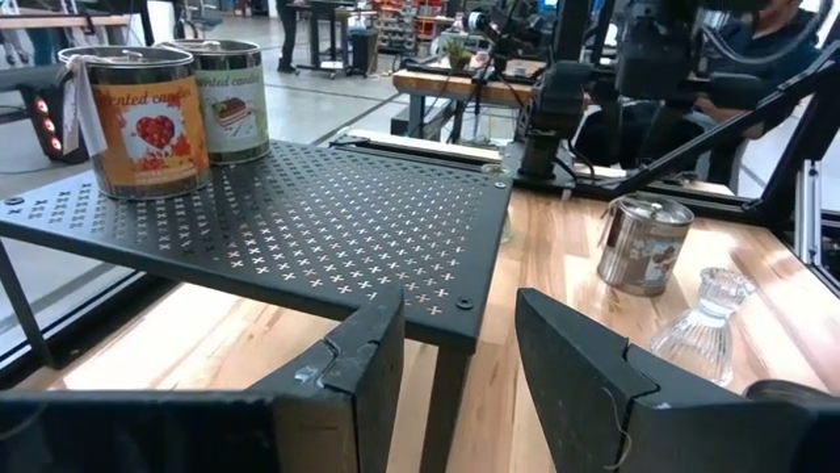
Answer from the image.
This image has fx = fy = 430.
(1) gripper pushed 0.2 m where it points... still short of the tin @ 229,59? True or false?
Solution: true
(2) pointing at the tin @ 229,59: required horizontal and vertical move
Answer in metres.
Solution: left by 0.166, up by 0.076
